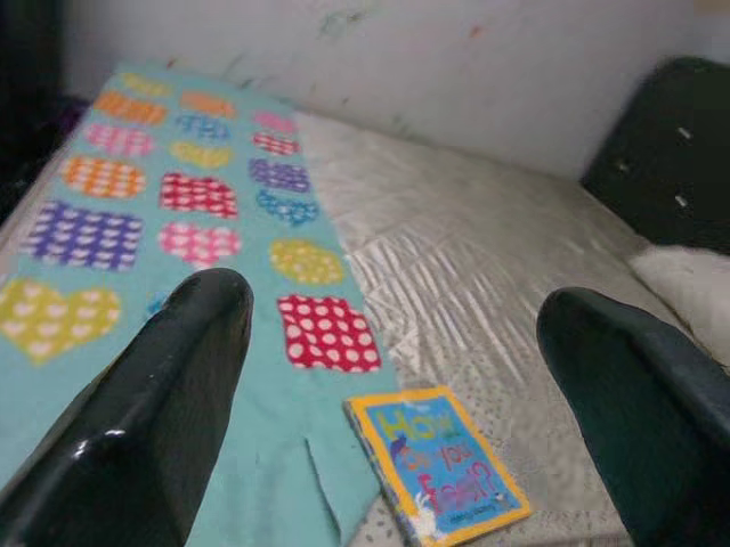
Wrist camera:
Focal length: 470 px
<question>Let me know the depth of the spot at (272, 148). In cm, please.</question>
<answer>The spot at (272, 148) sits about 110.4 cm away.</answer>
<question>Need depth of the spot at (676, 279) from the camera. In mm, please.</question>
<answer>Somewhere near 1144 mm.</answer>
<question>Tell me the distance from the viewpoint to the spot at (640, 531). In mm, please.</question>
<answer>Maybe 72 mm.</answer>
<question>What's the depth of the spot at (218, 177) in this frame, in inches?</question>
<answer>It's about 35.2 in away.</answer>
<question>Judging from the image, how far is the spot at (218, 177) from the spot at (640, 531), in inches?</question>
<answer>36.1 in</answer>
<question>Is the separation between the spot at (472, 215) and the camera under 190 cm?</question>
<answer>Yep.</answer>
